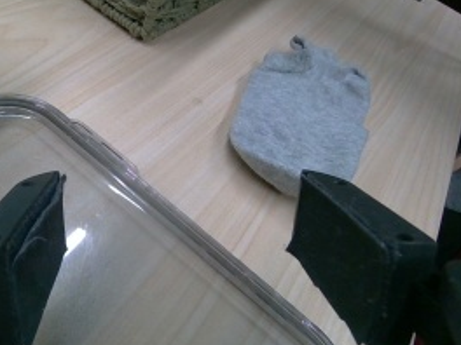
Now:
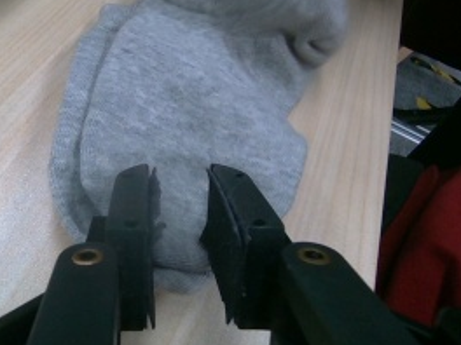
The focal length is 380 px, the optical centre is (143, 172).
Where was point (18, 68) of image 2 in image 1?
[213, 81]
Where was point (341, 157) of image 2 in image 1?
[415, 178]
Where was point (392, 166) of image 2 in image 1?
[449, 218]
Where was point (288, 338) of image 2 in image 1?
on the gripper
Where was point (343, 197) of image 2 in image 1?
[415, 201]
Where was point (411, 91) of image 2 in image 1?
out of view
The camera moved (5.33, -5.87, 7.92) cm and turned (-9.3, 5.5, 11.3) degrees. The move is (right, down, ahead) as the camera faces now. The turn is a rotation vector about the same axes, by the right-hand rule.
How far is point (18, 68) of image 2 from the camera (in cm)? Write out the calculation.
Same point in image 1: (213, 81)
Lens distortion: small
Without the rotation = (213, 81) rotated by (9.3, -5.5, -11.3) degrees = (153, 5)
Parallax in x = 153 − 18 = 135 px
Pixels from centre = 153 − 143 = 10 px
Depth = (focal length × move right − pixels from centre × move ahead) ÷ parallax = (380 × 5.33 − 10 × 7.92) ÷ 135 = (2025.4 − 79.2) ÷ 135 = 1946.2 ÷ 135 = 14.4 cm
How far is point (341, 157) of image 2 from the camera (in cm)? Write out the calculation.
Same point in image 1: (415, 178)
Lens distortion: small
Without the rotation = (415, 178) rotated by (9.3, -5.5, -11.3) degrees = (359, 70)
Parallax in y = 70 − 157 = -87 px
Pixels from centre = 70 − 172 = -102 px
Depth = (focal length × move down − pixels from centre × move ahead) ÷ parallax = (380 × (-5.87) − (-102) × 7.92) ÷ (-87) = (-2230.6 − (-807.84)) ÷ (-87) = -1422.76 ÷ (-87) = 16.4 cm
